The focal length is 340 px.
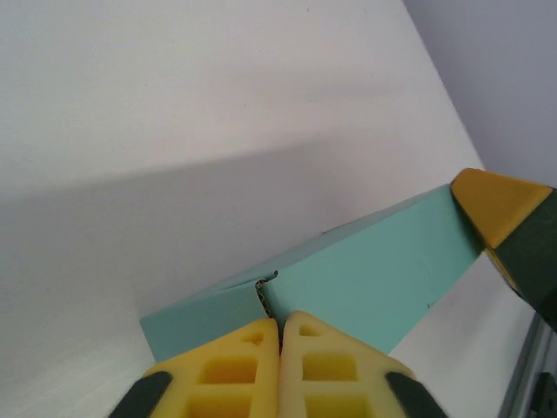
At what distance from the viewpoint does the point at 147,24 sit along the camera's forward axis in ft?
0.73

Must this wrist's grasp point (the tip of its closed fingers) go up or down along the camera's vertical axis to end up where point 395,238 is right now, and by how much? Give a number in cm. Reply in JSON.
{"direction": "up", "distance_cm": 2.3}

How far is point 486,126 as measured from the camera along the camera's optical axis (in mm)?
551

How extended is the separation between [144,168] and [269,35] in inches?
7.33

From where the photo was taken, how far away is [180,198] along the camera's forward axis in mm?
198

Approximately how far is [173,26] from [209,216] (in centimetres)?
13.9

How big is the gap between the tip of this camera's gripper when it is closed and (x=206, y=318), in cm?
3.5

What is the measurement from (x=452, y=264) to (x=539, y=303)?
0.154 feet

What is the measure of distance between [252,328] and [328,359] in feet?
0.07

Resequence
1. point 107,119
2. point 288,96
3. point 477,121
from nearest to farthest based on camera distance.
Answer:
1. point 107,119
2. point 288,96
3. point 477,121

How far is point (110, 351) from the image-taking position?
0.15 meters

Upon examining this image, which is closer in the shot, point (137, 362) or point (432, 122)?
point (137, 362)

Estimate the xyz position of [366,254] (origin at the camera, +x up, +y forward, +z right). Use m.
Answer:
(-0.016, 0.122, 0.033)

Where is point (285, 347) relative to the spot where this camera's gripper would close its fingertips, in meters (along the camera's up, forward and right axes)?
(0.005, -0.020, 0.000)

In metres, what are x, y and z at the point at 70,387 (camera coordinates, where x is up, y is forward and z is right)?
(-0.074, 0.140, -0.085)

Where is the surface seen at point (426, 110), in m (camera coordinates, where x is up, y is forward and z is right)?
(0.138, 0.475, 0.212)

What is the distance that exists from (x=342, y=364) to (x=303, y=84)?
0.28 m

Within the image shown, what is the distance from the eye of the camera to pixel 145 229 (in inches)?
7.07

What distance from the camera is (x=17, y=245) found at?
0.14m

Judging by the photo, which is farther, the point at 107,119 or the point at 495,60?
the point at 495,60

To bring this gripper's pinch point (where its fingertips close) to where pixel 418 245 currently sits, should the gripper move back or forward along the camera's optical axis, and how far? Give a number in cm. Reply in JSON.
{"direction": "forward", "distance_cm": 5.2}

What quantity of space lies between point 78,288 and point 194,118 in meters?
0.12

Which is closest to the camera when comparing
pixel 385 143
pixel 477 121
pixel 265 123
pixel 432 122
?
pixel 265 123

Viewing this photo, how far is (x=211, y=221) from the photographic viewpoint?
8.11 inches

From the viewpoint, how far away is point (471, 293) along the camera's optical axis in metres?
0.38

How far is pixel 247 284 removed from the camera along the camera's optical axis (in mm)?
96

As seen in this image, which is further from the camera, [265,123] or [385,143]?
[385,143]
